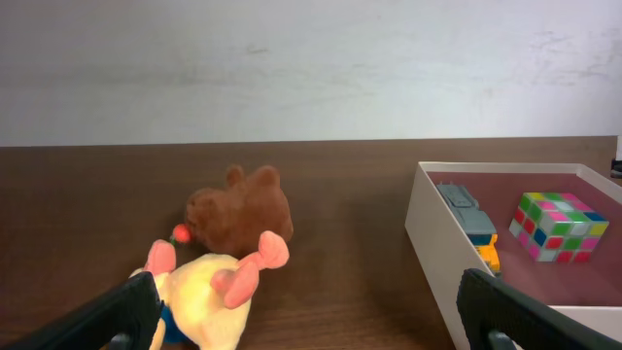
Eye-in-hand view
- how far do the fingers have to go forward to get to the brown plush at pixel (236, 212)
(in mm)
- 203 millimeters
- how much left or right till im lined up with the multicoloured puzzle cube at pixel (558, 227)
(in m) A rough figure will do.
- 0.25 meters to the right
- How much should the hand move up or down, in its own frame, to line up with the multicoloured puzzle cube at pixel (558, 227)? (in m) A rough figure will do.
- 0.12 meters down
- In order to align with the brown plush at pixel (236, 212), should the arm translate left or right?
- Left
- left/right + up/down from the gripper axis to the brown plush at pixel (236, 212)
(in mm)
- 77 millimeters to the left, 104 millimeters down
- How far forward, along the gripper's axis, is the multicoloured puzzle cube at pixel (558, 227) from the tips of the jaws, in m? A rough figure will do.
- 0.20 meters
